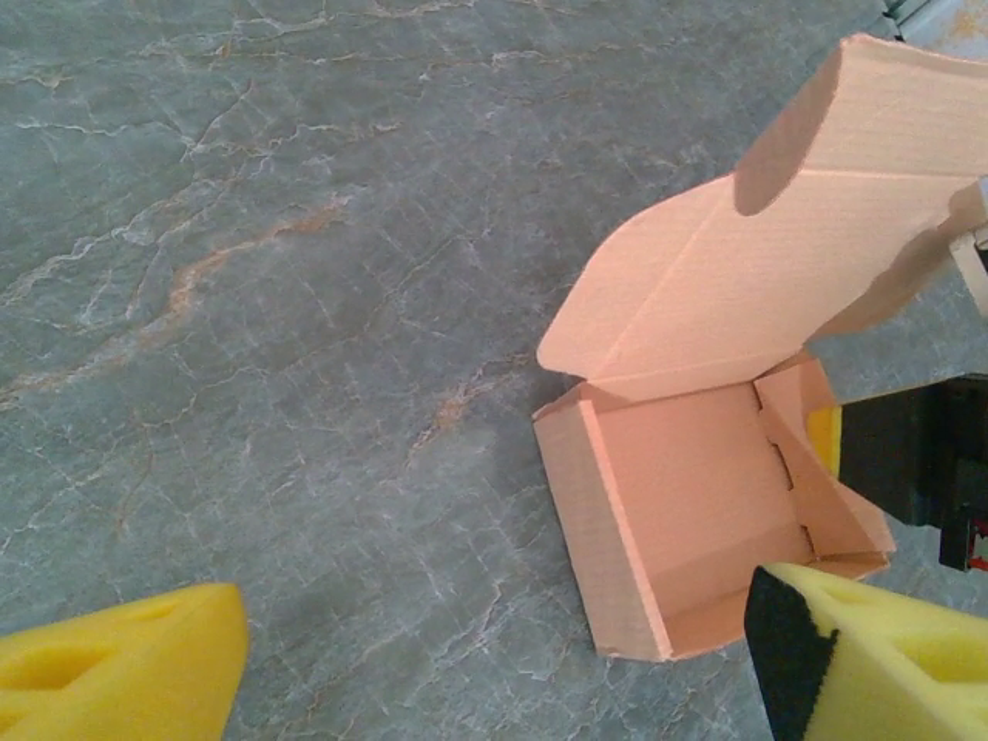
### wrist cam: the lid @ x=842, y=207 above or below the jaws' center line, how far
(in centimeters)
3.5 cm up

### How far is the paper box @ x=687, y=479 beyond where the jaws currently end, along the gripper axis? (in centimeters)
Approx. 17.8 cm

### Say whether the arm needs to shift left or right to align with the lid @ x=842, y=207.
Right

### Lateral offset, tool tip to the paper box @ x=687, y=479? (in centimeters)
9.5 cm to the right

